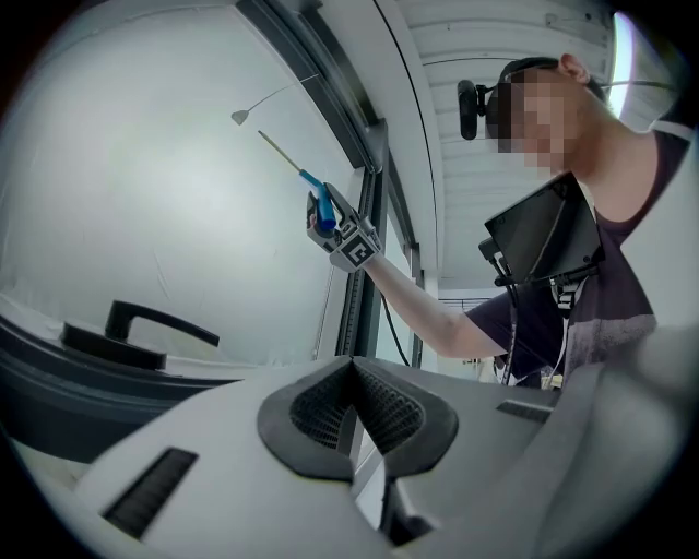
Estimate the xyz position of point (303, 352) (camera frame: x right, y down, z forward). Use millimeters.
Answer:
(-111, 178, 367)

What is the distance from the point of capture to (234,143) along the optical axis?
0.22 meters

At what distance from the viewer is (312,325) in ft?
1.33

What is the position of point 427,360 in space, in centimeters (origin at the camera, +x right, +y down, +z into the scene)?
(137.0, 145.5, 255.1)

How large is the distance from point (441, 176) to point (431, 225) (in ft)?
2.32

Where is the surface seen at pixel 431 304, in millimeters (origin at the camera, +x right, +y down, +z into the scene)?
(167, 53, 310)

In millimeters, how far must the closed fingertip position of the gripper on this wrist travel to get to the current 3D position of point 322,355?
330

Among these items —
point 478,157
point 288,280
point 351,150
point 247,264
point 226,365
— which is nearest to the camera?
point 226,365

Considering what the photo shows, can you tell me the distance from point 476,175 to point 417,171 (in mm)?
759

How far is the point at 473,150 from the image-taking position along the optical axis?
1113mm

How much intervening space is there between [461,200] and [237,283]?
2344mm

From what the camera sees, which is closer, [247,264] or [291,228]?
[247,264]

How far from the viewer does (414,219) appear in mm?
1882

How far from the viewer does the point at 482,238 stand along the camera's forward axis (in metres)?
2.17

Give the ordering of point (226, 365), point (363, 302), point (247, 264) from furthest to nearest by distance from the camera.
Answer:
point (363, 302) > point (247, 264) > point (226, 365)

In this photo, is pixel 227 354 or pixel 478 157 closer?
pixel 227 354

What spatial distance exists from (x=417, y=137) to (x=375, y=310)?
1.40 metres

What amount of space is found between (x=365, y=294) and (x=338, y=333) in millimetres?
130

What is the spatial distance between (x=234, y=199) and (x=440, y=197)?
193.7 cm

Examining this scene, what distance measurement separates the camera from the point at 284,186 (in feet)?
1.10

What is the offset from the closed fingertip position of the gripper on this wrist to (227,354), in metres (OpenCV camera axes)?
(-0.201, 0.068, 0.104)

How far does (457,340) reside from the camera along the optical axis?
0.29m

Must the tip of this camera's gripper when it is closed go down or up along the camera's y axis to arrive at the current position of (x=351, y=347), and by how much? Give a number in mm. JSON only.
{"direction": "down", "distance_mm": 121}

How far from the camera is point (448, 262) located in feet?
9.76

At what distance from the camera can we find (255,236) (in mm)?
277

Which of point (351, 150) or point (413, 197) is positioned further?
point (413, 197)

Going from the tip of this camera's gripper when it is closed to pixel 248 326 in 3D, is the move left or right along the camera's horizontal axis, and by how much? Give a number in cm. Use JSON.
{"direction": "left", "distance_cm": 18.4}
